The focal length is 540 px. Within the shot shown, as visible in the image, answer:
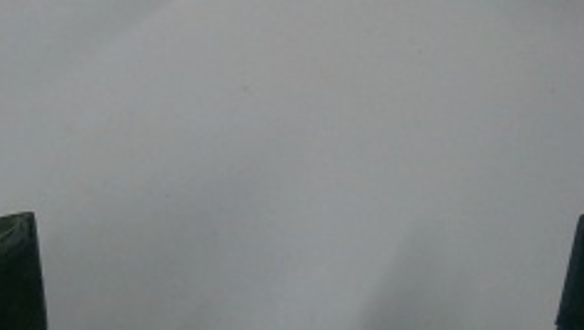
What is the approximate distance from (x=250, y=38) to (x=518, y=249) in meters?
0.118

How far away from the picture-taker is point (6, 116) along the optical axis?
163mm

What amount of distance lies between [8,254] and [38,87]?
0.115m

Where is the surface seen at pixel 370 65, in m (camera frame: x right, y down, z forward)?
(0.029, -0.037, 0.205)

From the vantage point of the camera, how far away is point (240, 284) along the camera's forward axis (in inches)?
5.56

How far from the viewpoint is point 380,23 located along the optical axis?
222mm

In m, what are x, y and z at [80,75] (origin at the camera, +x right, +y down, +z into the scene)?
(-0.072, -0.030, 0.179)

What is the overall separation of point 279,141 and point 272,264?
0.045 meters

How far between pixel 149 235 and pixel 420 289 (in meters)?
0.077

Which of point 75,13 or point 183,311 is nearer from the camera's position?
point 183,311

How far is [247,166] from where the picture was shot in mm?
166

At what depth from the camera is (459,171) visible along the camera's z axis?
0.179 meters

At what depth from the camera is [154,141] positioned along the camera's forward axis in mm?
166

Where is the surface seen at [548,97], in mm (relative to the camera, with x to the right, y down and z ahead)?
(96, -25, 209)

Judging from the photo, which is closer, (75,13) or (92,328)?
(92,328)

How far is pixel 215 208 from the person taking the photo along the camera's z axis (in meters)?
0.155

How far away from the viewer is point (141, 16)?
0.202 metres

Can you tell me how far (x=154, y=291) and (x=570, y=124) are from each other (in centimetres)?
15.9

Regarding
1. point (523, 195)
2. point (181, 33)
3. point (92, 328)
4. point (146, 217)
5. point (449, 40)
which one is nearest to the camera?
point (92, 328)

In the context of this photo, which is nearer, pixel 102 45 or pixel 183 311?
pixel 183 311

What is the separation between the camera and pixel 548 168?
0.611 feet

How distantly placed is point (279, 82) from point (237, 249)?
0.227 ft

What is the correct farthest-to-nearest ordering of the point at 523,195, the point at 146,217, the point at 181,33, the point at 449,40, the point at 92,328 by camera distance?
the point at 449,40 > the point at 181,33 > the point at 523,195 > the point at 146,217 > the point at 92,328
